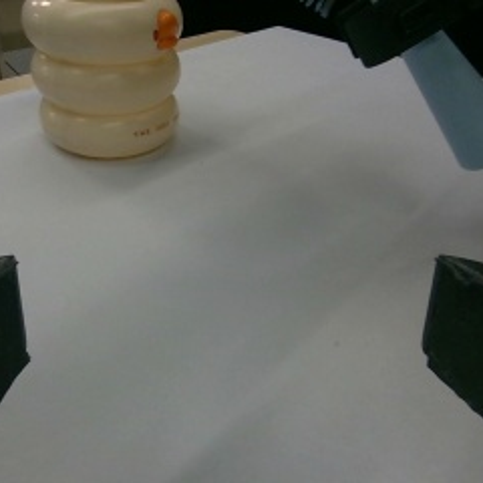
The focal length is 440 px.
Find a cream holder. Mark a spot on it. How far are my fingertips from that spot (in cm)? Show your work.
Where the fingertips would meet: at (228, 266), depth ≈ 11.2 cm
Cream holder: at (103, 77), depth ≈ 27.2 cm
Forward = object depth − fingertip depth = 27.2 − 11.2 = 16.0 cm
Right of the fingertips ≈ -6.3 cm
Down from the fingertips ≈ -10.9 cm
Total distance = √(forward² + right² + down²) = √(16.0² + (-6.3)² + (-10.9)²) = 20.4 cm
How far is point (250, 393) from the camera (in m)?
0.176
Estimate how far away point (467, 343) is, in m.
0.082
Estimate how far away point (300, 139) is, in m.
0.357
